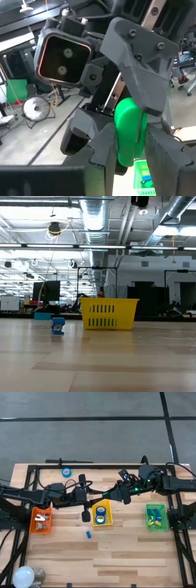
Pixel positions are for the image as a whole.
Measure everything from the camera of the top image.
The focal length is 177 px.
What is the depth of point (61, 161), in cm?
220.3
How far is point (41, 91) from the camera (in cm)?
511.7
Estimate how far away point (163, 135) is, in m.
0.086
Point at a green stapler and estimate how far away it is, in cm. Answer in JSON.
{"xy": [130, 128], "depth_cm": 9.5}
